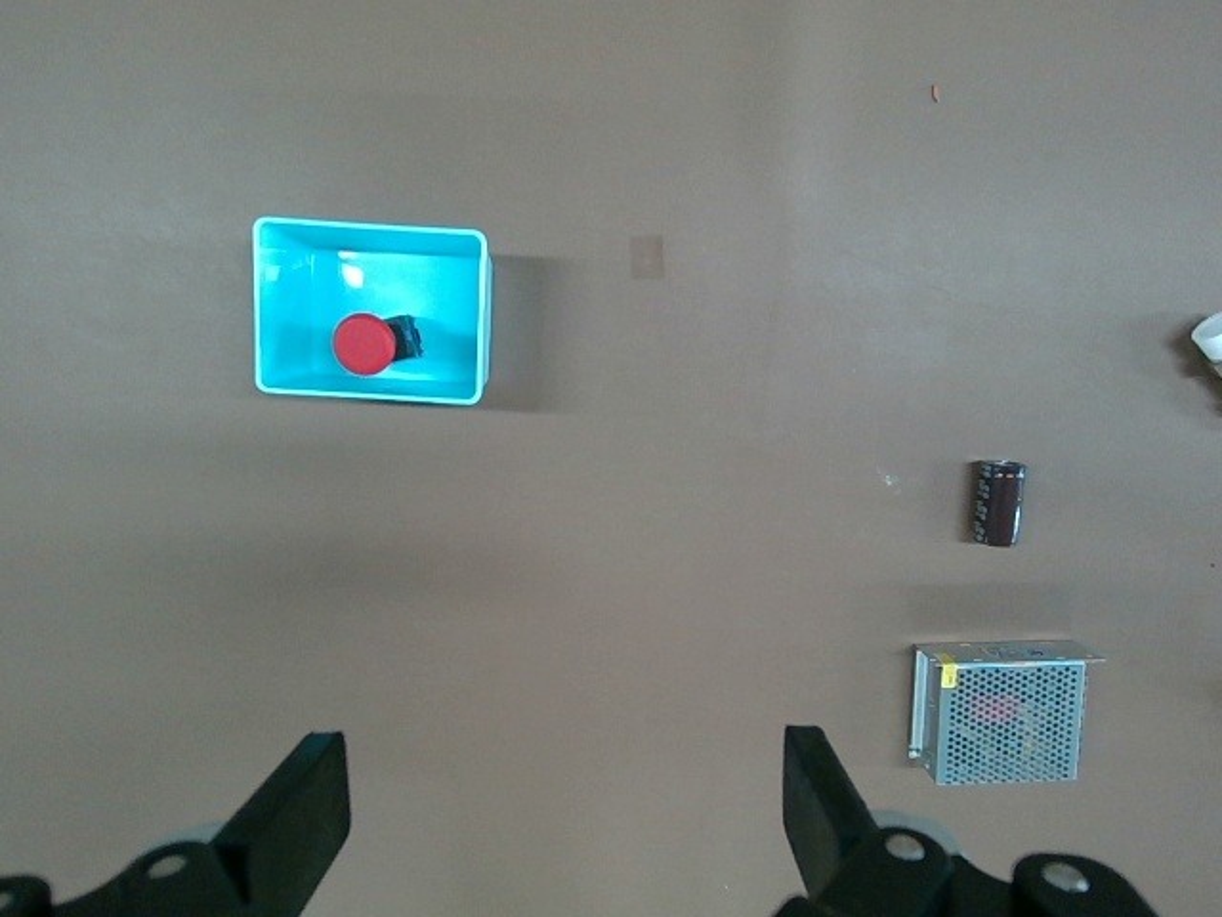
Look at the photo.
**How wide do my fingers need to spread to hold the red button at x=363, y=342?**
about 3.8 centimeters

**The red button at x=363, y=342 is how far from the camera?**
about 46.2 centimeters

